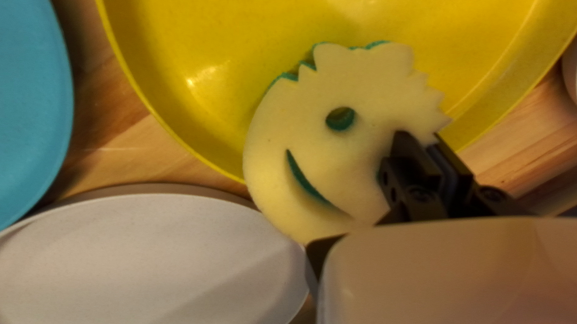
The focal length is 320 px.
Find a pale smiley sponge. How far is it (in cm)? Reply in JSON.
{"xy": [299, 198], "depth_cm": 16.1}
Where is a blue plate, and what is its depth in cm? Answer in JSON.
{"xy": [37, 98], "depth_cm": 15.6}
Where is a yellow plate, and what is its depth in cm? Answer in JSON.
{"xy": [205, 51], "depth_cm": 16.2}
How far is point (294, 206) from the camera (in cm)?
16.0
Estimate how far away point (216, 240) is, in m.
0.248
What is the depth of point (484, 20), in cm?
19.0
